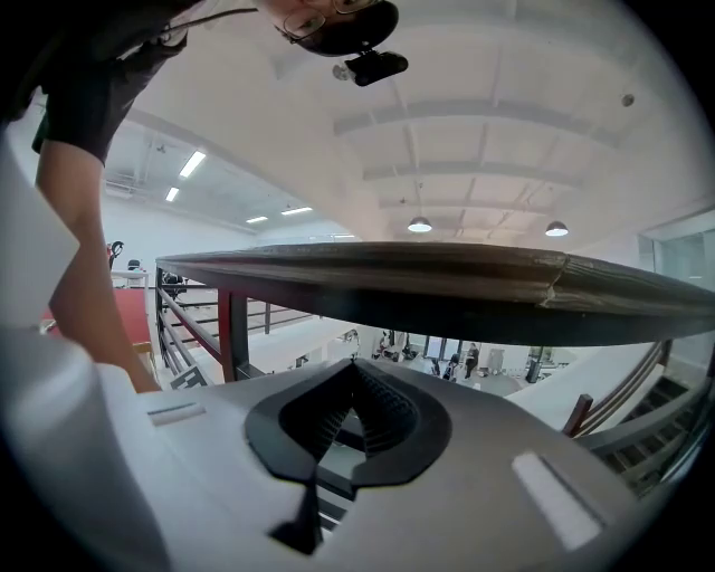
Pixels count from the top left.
Query: So how far is the surface at (480, 369) from the surface at (387, 345) (m)?
Result: About 3.93 m
Query: How much distance separates the camera from the surface at (406, 151) (m)?
Result: About 2.57 m
Query: is the surface at (497, 225) closer than 3 m to the camera
Result: No
